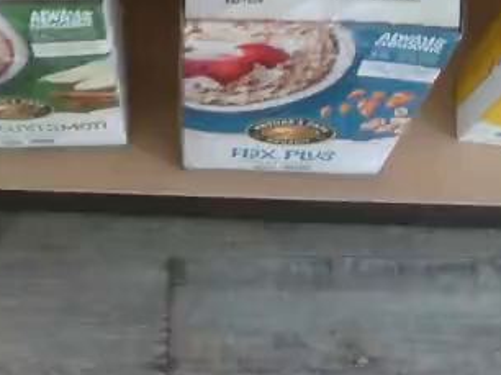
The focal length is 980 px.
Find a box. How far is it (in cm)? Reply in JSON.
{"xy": [323, 4], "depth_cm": 43.9}
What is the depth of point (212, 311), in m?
0.702
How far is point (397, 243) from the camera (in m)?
0.704
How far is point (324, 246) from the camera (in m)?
0.706
